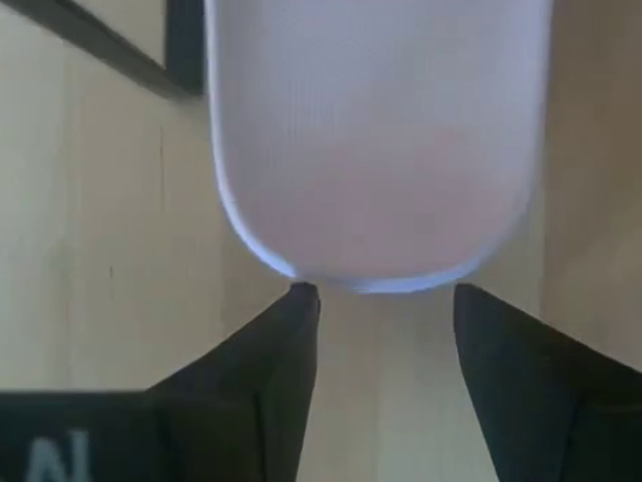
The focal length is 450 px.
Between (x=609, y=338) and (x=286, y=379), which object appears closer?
(x=286, y=379)

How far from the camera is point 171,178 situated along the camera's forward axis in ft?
0.447

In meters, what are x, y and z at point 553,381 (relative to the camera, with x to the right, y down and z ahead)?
(0.034, 0.020, 0.062)

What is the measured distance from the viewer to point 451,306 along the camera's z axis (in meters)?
0.129

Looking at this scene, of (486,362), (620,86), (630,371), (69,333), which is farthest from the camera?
(69,333)

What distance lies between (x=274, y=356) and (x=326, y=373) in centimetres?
6.8

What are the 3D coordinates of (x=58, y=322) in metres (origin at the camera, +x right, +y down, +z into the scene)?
(-0.082, 0.025, 0.142)

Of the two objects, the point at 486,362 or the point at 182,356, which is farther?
the point at 182,356

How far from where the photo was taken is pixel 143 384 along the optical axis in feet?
0.460

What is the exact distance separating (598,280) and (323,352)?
0.274ft

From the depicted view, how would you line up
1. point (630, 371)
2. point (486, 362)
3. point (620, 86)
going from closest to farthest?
point (630, 371), point (486, 362), point (620, 86)

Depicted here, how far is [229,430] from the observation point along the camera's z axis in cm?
5.2

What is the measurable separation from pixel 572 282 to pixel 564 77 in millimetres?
59

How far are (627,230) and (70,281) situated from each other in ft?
0.550

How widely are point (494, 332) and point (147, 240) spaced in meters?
0.104

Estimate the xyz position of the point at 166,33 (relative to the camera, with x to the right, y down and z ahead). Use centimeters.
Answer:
(-4.6, -6.2, 13.4)

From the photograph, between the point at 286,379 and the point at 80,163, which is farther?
the point at 80,163

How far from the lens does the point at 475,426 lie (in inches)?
5.13

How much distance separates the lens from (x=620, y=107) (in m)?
0.121

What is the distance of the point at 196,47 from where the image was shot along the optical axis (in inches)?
5.23

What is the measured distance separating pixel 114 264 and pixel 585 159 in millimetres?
143

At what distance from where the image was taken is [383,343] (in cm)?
13.2

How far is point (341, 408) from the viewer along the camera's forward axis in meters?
0.134
